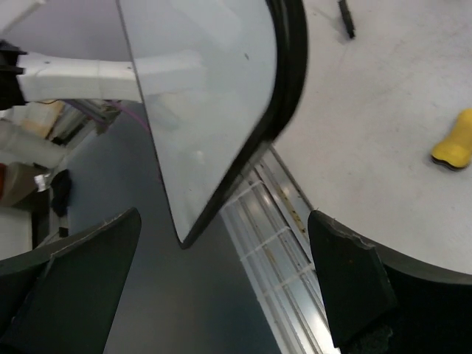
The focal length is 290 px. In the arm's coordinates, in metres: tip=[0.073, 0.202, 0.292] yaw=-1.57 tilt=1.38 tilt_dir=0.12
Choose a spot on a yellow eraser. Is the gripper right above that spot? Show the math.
Yellow eraser: at (453, 153)
Where the gripper would land: (348, 279)
Offset right in the picture ≈ 0.144 m
Offset up in the picture ≈ 0.128 m
Picture right, in the arm's axes = (cos(yaw), sin(yaw)) = (cos(-1.57), sin(-1.57)) = (0.001, -1.000)
Picture up, in the arm's axes = (-sin(yaw), cos(yaw)) = (1.000, 0.001)
Move = offset right × picture right + offset up × picture up = 0.144 × (0.001, -1.000) + 0.128 × (1.000, 0.001) = (0.128, -0.144) m
New position = tip + move = (0.073, 0.202) + (0.128, -0.144) = (0.201, 0.058) m
Distance to move = √(0.128² + (-0.144)²) = 0.193 m
Lined up (within 0.02 m)? 0.193 ≥ 0.02, so no
